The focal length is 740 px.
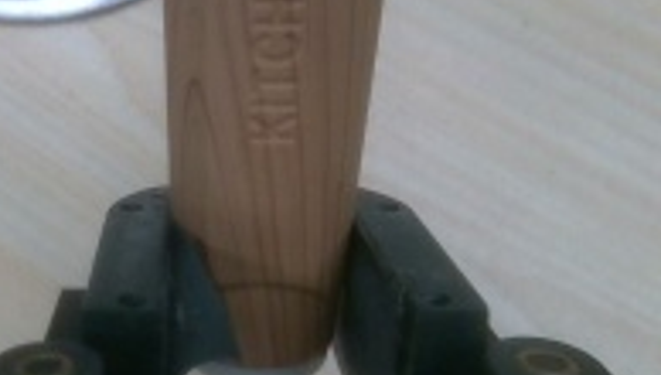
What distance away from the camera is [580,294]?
0.690 feet

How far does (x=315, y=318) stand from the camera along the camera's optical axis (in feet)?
0.31

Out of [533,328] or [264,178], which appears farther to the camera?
[533,328]

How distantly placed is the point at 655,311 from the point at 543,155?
0.05 meters

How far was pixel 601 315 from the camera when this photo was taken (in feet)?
0.69

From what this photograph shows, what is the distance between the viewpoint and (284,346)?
0.10 metres

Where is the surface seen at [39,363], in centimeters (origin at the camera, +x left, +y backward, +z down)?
(2.8, -6.7, 1.7)

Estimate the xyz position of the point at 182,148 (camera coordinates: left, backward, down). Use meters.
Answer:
(0.018, -0.087, -0.005)

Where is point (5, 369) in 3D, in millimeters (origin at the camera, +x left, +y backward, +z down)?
(31, -65, 17)

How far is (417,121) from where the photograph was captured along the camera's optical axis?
0.694ft

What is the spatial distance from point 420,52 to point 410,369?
148mm

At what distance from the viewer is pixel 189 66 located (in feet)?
0.27

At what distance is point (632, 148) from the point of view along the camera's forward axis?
21.9cm

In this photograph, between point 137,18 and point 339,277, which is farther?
point 137,18

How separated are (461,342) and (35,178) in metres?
0.15

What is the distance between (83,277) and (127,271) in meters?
0.12

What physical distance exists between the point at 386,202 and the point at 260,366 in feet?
0.09

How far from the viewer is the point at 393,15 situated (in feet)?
0.71

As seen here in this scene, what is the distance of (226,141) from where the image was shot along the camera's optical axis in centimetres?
8.4

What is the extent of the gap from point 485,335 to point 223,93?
3.7cm

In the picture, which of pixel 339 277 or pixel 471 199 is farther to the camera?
pixel 471 199
